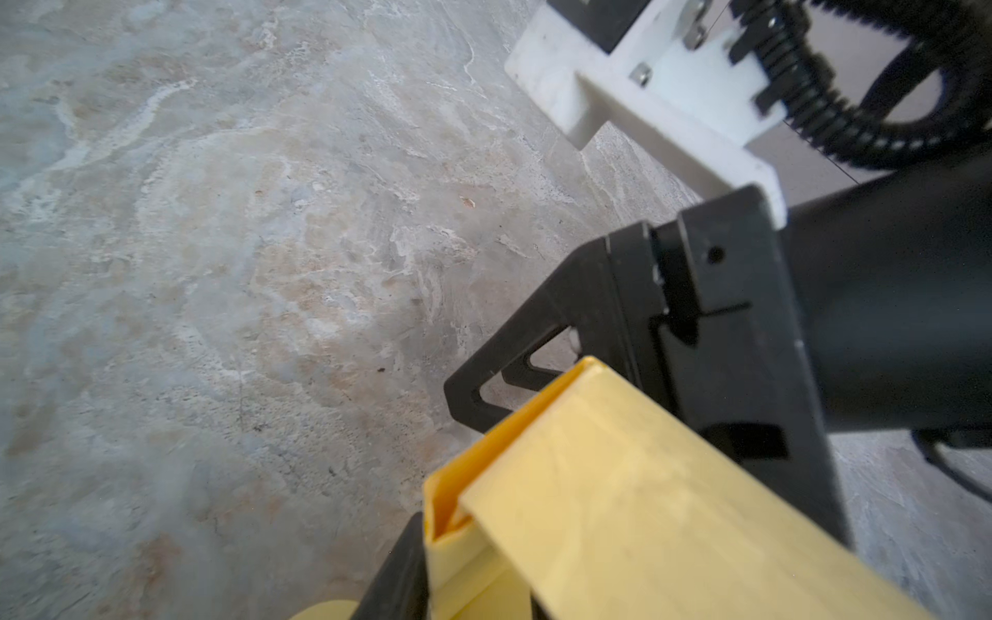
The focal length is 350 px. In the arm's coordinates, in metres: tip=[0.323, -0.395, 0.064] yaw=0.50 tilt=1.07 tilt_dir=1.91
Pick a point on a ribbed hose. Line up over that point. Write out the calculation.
Ribbed hose: at (859, 138)
Where the gripper would land: (435, 544)
Gap right in the picture ≈ 0.071 m
Gap up in the picture ≈ 0.073 m
Picture right, in the arm's axes = (cos(yaw), sin(yaw)) = (cos(0.50), sin(0.50)) = (0.878, 0.479)
Picture up, in the arm's axes = (-sin(yaw), cos(yaw)) = (-0.479, 0.878)
Move = gap right * picture right + gap up * picture up = 0.071 * (0.878, 0.479) + 0.073 * (-0.479, 0.878) = (0.027, 0.098) m
Target = tip + move = (0.323, -0.395) + (0.027, 0.098) = (0.350, -0.297) m
Distance to move = sqrt(0.027^2 + 0.098^2) = 0.102 m
Lined up already (within 0.02 m)? 0.102 >= 0.02, so no
